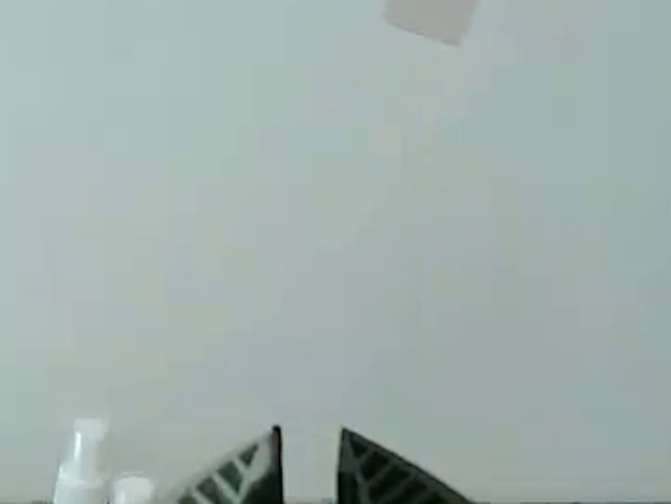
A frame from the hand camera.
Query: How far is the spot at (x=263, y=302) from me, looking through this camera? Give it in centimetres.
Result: about 56.9 centimetres
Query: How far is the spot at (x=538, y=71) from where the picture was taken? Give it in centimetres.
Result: about 57.2 centimetres
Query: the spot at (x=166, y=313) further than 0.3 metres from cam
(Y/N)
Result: Y
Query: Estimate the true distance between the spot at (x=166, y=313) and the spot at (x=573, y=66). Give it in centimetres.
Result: about 32.2 centimetres
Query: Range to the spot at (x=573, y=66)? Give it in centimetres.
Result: about 57.8 centimetres
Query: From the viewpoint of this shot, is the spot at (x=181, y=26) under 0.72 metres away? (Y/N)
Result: Y
